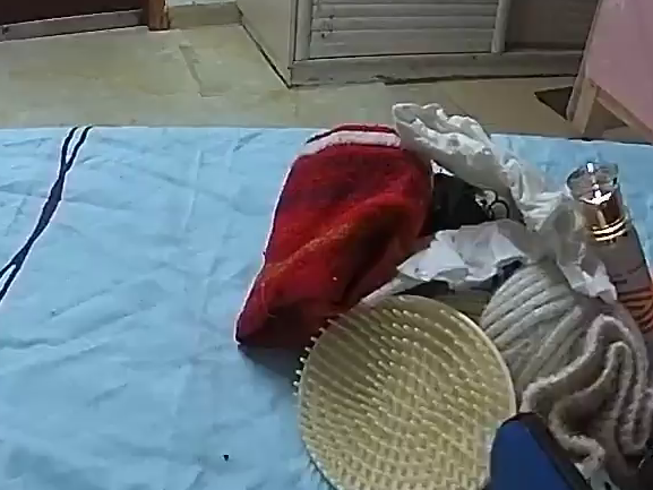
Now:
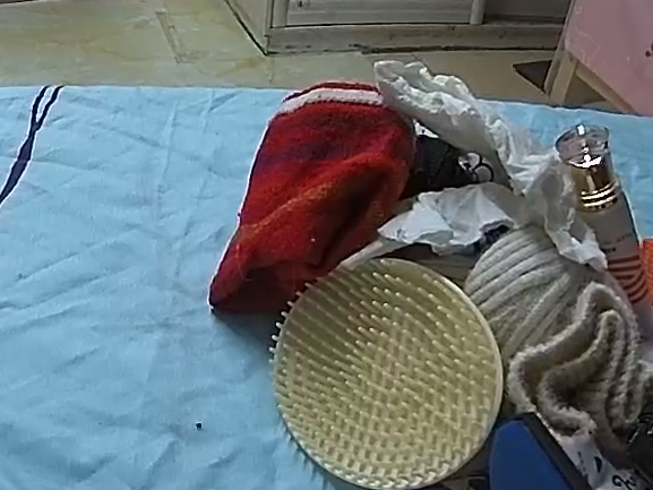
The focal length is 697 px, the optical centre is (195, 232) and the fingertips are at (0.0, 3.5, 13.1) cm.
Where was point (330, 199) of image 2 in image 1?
[351, 239]
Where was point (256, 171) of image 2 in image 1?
[280, 211]
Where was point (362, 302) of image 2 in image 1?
[382, 337]
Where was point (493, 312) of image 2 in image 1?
[508, 345]
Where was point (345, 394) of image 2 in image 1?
[366, 425]
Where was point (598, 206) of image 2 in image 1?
[608, 240]
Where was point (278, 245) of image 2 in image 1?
[302, 283]
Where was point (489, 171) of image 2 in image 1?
[505, 208]
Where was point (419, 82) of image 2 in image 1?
[435, 123]
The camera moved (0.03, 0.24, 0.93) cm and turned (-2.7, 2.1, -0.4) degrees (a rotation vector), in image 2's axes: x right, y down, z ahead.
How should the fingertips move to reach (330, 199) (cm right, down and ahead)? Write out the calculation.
Match in image 1: (351, 239)
Lens distortion: small
Corrected for the turn = (351, 239) rotated by (2.7, -2.1, 0.4) degrees = (325, 207)
Shift in y = 207 - 199 = 8 px, too small to triangulate
Depth by eye ~ 20.1 cm
Right of the camera = (x - centre x) * depth / focal length = (330 - 195) * 20.1 / 697 = 3.9 cm
Down from the camera = (y - centre y) * depth / focal length = (199 - 232) * 20.1 / 697 = -1.0 cm
From the fingertips = (right, down, depth) - fingertips = (3.9, -1.0, 20.1) - (0.0, 3.5, 13.1) = (3.9, -4.5, 7.0) cm
Between the fingers? no
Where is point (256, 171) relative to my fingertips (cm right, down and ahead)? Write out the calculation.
Match in image 1: (280, 211)
Lens distortion: small
Corrected for the turn = (280, 211) rotated by (2.7, -2.1, 0.4) degrees = (255, 179)
Shift in y = 179 - 171 = 8 px, too small to triangulate
Depth by eye ~ 23.4 cm
Right of the camera = (x - centre x) * depth / focal length = (256 - 195) * 23.4 / 697 = 2.0 cm
Down from the camera = (y - centre y) * depth / focal length = (171 - 232) * 23.4 / 697 = -2.0 cm
From the fingertips = (right, down, depth) - fingertips = (2.0, -2.0, 23.4) - (0.0, 3.5, 13.1) = (2.0, -5.5, 10.3) cm
Between the fingers? no
